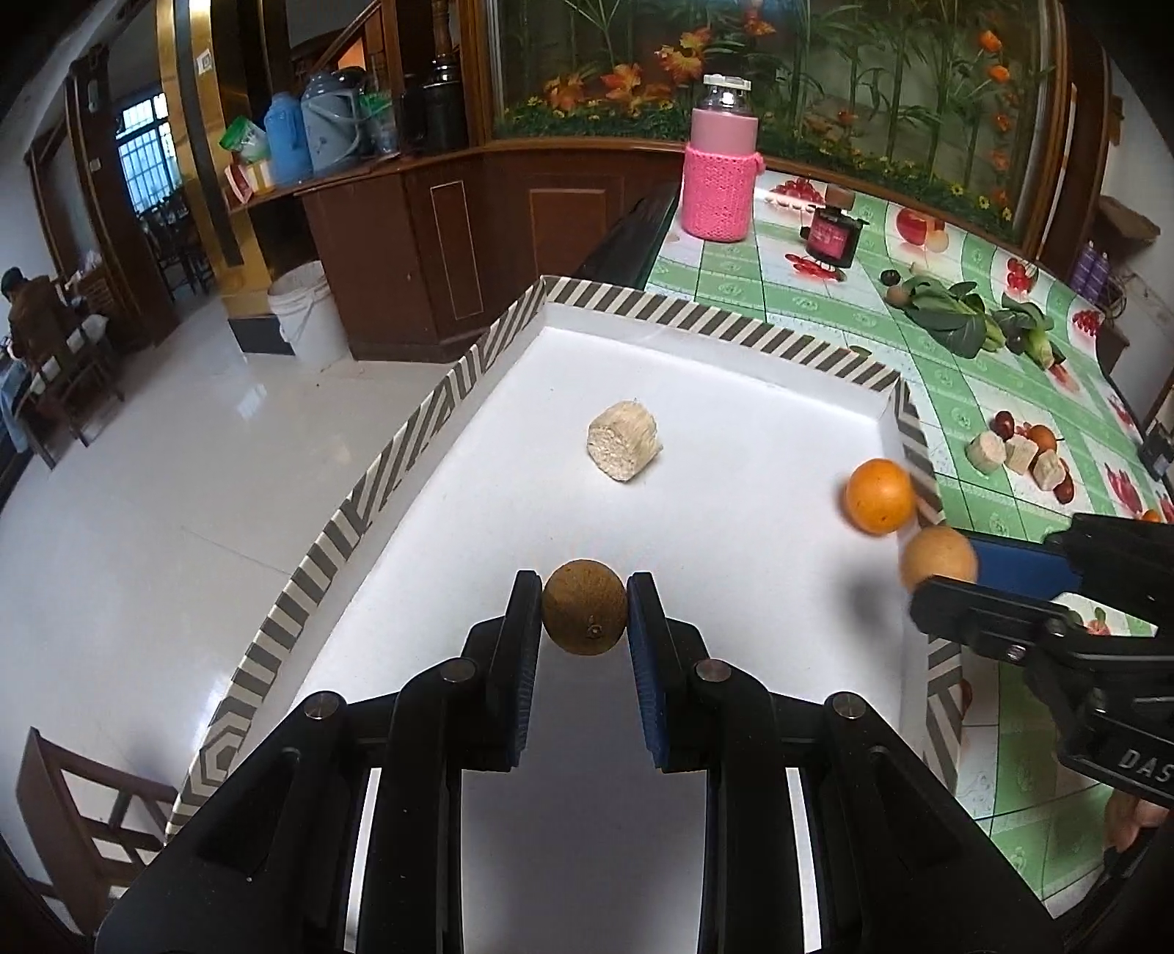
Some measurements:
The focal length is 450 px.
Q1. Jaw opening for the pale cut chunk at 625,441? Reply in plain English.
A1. Probably around 3.3 centimeters.

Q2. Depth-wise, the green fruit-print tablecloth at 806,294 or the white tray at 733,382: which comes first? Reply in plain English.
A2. Should be the white tray.

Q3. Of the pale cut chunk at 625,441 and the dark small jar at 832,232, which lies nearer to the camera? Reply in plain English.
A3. I'd say the pale cut chunk.

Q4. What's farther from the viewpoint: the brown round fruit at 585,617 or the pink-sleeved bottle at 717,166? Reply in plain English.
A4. It's the pink-sleeved bottle.

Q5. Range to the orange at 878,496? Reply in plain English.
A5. 16.8 centimeters.

